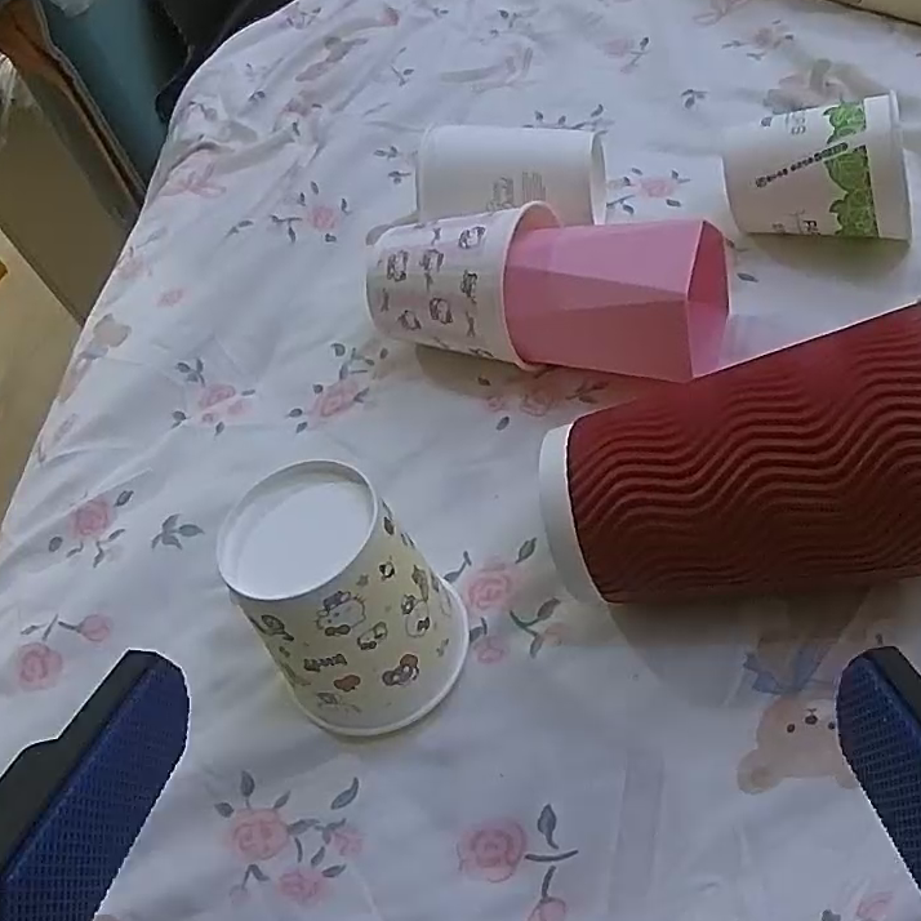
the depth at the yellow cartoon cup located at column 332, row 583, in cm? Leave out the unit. 22
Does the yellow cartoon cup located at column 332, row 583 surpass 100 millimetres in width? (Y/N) N
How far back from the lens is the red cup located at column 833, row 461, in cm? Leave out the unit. 20
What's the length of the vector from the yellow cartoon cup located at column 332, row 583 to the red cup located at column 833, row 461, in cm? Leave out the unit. 14
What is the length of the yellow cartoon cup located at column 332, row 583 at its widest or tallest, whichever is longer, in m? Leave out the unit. 0.10
